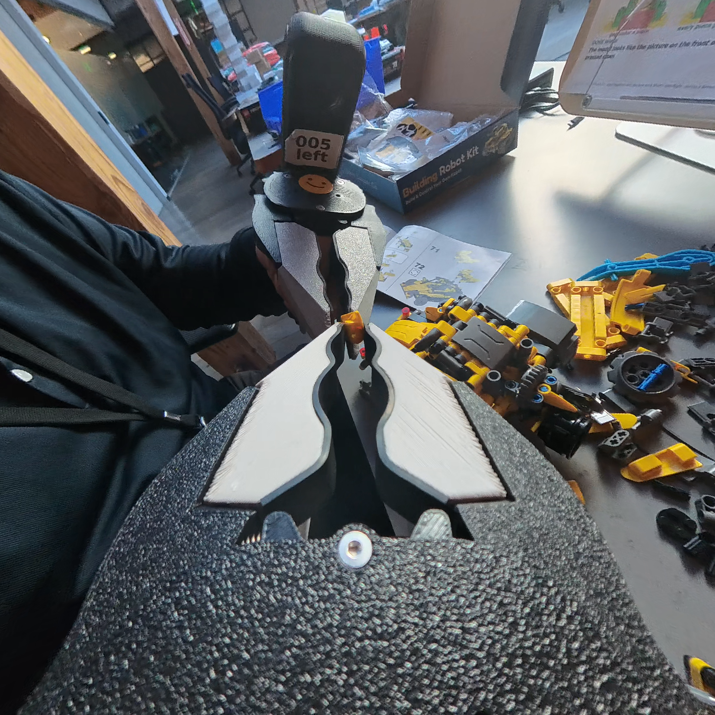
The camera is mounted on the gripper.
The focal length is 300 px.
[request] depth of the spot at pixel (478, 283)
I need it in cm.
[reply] 34.7cm.
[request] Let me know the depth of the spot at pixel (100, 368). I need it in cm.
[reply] 26.1cm.
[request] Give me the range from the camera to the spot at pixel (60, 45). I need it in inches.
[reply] 156.4in.
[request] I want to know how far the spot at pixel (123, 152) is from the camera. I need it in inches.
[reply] 151.9in.
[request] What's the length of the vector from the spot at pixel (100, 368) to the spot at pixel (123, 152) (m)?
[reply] 5.257m.
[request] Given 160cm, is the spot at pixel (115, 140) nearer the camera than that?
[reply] Nope.
